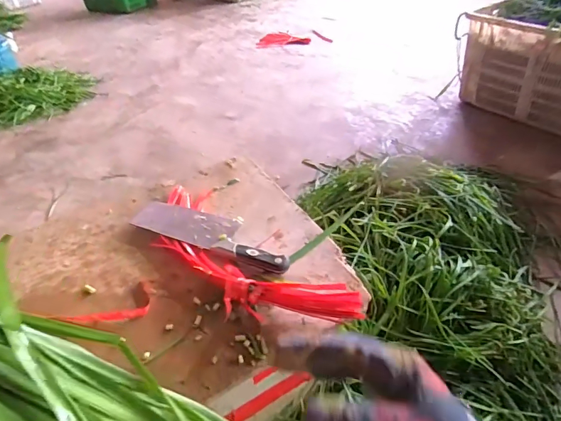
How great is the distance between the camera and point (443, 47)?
1.797m

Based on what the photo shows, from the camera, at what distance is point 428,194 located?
96.6 centimetres

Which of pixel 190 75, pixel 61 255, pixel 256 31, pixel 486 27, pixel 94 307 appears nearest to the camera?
pixel 94 307

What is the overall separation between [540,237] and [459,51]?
0.943 meters

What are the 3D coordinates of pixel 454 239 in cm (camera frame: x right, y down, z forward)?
(40.2, 6.6, 93.0)

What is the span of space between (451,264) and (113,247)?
65.9 cm

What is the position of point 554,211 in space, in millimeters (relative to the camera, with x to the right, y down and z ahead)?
(828, 3, 1219)

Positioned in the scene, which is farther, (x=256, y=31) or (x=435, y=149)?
(x=256, y=31)

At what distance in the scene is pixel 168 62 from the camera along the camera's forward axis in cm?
238.7

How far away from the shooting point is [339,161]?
1436 millimetres

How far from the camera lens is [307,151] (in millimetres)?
1538

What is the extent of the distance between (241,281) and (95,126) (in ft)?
4.944

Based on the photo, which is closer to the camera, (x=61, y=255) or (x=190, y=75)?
(x=61, y=255)

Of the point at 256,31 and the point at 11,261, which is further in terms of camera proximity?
the point at 256,31

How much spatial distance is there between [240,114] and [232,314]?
4.662ft

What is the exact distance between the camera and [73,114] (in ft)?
6.142

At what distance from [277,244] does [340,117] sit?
1234mm

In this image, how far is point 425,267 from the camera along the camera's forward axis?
0.818 meters

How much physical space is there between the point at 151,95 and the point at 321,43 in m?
1.130

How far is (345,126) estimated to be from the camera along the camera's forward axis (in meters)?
1.686

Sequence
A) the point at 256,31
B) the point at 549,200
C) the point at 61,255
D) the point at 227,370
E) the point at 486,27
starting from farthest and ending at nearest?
1. the point at 256,31
2. the point at 486,27
3. the point at 549,200
4. the point at 61,255
5. the point at 227,370

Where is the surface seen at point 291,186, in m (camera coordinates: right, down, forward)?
(0.036, -0.079, 1.343)

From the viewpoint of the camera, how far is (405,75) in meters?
2.076
